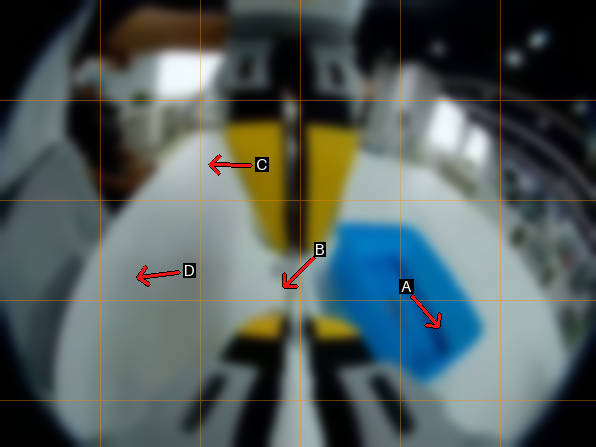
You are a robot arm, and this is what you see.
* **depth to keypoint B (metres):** 0.19
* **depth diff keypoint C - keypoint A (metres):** 0.22
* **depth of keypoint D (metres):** 0.15
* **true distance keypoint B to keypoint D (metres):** 0.16
